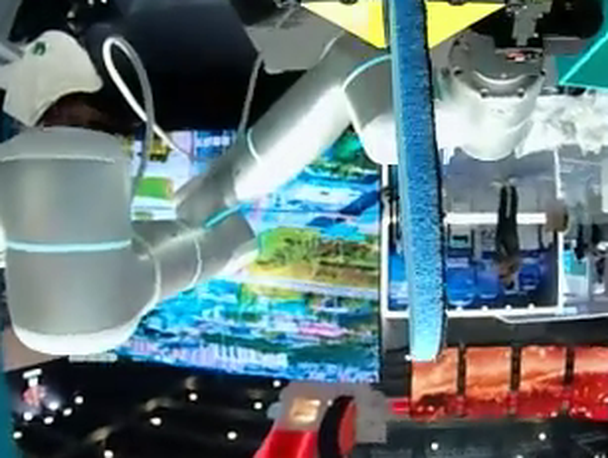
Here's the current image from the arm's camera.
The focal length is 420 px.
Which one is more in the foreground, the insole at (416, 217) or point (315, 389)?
insole at (416, 217)
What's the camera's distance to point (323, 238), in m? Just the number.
2.30
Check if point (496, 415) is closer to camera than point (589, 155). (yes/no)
No.
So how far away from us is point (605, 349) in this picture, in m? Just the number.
5.39
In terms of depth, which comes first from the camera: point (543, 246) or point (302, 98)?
point (302, 98)
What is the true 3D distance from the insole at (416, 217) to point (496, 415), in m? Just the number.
7.25
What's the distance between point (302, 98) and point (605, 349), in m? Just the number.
7.24
